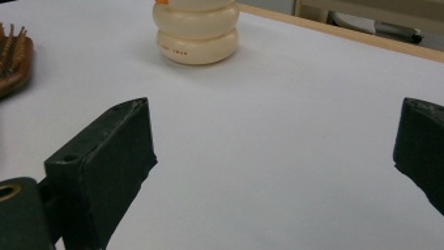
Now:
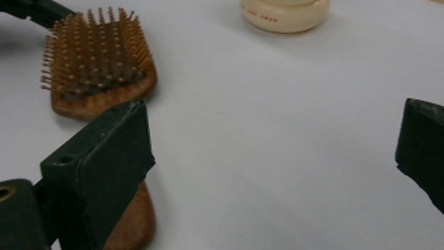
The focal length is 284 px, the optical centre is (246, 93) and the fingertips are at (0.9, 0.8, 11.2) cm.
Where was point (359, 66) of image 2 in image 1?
[261, 90]
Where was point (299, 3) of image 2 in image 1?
[207, 37]
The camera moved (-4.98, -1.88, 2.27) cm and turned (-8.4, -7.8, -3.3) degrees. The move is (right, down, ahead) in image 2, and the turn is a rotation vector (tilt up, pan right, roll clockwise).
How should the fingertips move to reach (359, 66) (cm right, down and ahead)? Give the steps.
In image 1: (261, 90)
Lens distortion: small
With the camera's turn undone = (261, 90) rotated by (8.4, 7.8, 3.3) degrees = (302, 50)
Parallax in x = 302 - 359 = -57 px
Pixels from centre = 302 - 246 = 56 px
Depth = (focal length · move right - pixels from centre · move ahead) / parallax = (284 · (-4.98) - 56 · 2.27) / (-57) = (-1414.32 - 127.12) / (-57) = -1541.44 / (-57) = 27.0 cm
Right of the camera = (x - centre x) · depth / focal length = (359 - 246) · 27.0 / 284 = 10.7 cm
Down from the camera = (y - centre y) · depth / focal length = (66 - 93) · 27.0 / 284 = -2.6 cm
From the fingertips = (right, down, depth) - fingertips = (10.7, -2.6, 27.0) - (0.9, 0.8, 11.2) = (9.8, -3.4, 15.8) cm
Between the fingers? no
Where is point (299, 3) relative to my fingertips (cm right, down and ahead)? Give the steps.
In image 1: (207, 37)
Lens distortion: small
With the camera's turn undone = (207, 37) rotated by (8.4, 7.8, 3.3) degrees = (250, -8)
Parallax in x = 250 - 299 = -49 px
Pixels from centre = 250 - 246 = 4 px
Depth = (focal length · move right - pixels from centre · move ahead) / parallax = (284 · (-4.98) - 4 · 2.27) / (-49) = (-1414.32 - 9.08) / (-49) = -1423.4 / (-49) = 29.0 cm
Right of the camera = (x - centre x) · depth / focal length = (299 - 246) · 29.0 / 284 = 5.4 cm
Down from the camera = (y - centre y) · depth / focal length = (3 - 93) · 29.0 / 284 = -9.2 cm
From the fingertips = (right, down, depth) - fingertips = (5.4, -9.2, 29.0) - (0.9, 0.8, 11.2) = (4.5, -10.0, 17.8) cm
Between the fingers? no
